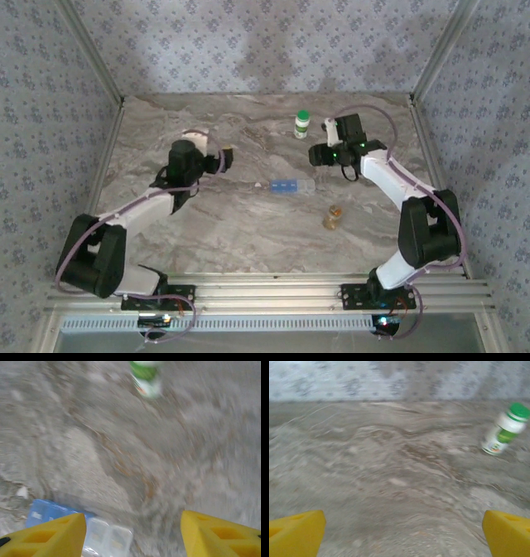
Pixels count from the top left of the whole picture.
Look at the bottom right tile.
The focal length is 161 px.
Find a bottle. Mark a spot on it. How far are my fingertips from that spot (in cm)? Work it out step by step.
Where the fingertips would meet: pixel (403, 519), depth ~ 9.3 cm
Bottle: pixel (505, 428), depth ~ 31.1 cm
Ahead = object depth - fingertip depth = 31.1 - 9.3 = 21.8 cm
Right of the fingertips ~ 20.4 cm
Down from the fingertips ~ -9.5 cm
Straight-line distance = sqrt(ahead**2 + right**2 + down**2) = sqrt(21.8**2 + 20.4**2 + (-9.5)**2) = 31.3 cm
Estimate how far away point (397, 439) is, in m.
0.357
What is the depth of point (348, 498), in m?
0.255
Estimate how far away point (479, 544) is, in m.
0.237
